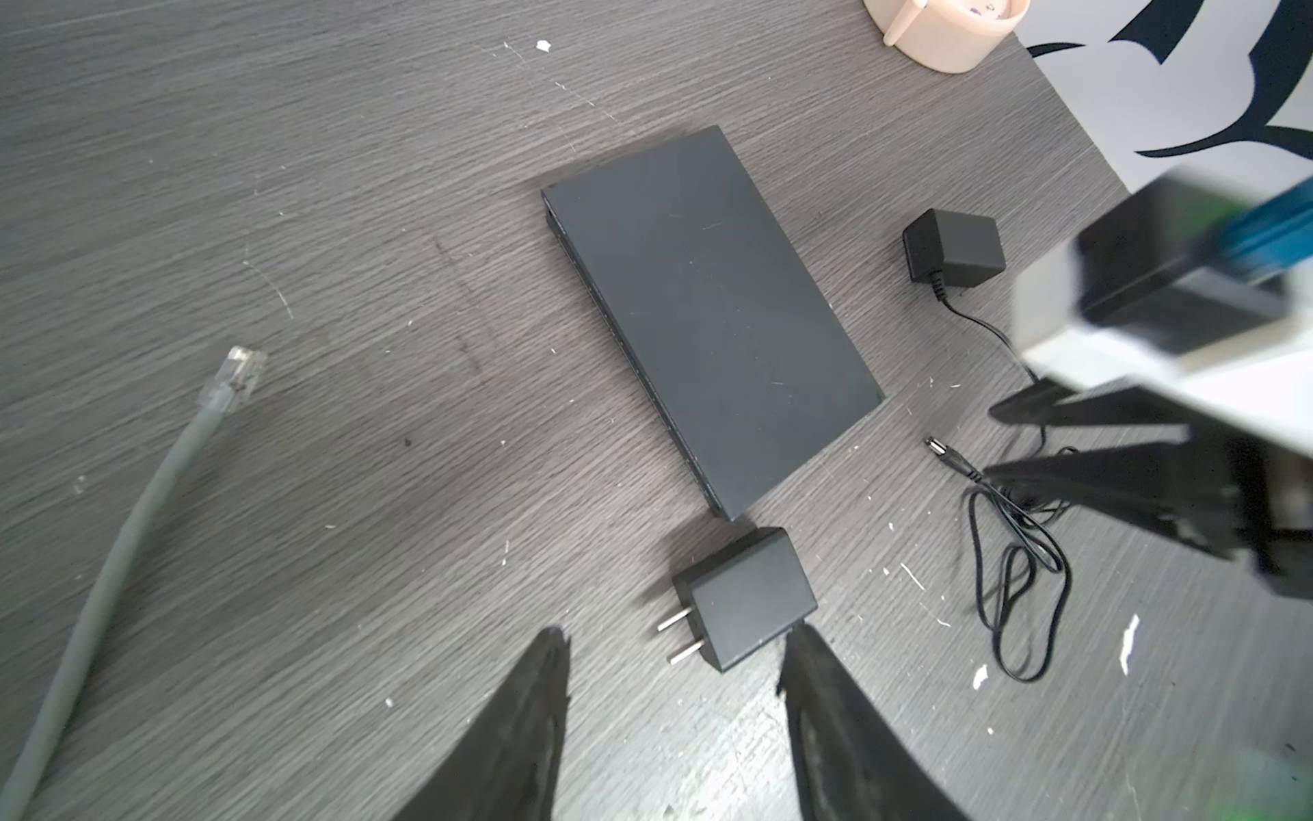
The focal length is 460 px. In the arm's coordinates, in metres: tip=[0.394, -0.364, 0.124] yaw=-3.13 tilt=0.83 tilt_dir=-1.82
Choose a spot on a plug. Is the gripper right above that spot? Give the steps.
Plug: at (941, 452)
Going straight down, the gripper lands at: (598, 607)
Gap right in the picture: about 0.190 m
Gap up in the picture: about 0.070 m
Picture right, in the arm's axes = (cos(yaw), sin(yaw)) = (cos(-3.13), sin(-3.13)) = (-1.000, -0.012)
Picture up, in the arm's axes = (-sin(yaw), cos(yaw)) = (0.012, -1.000)
Move = gap right * picture right + gap up * picture up = 0.190 * (-1.000, -0.012) + 0.070 * (0.012, -1.000) = (-0.189, -0.072) m
Target = tip + move = (0.394, -0.364) + (-0.189, -0.072) = (0.205, -0.436) m
Distance to move = sqrt((-0.189)^2 + (-0.072)^2) = 0.202 m
Lined up (within 0.02 m)? 0.202 >= 0.02, so no
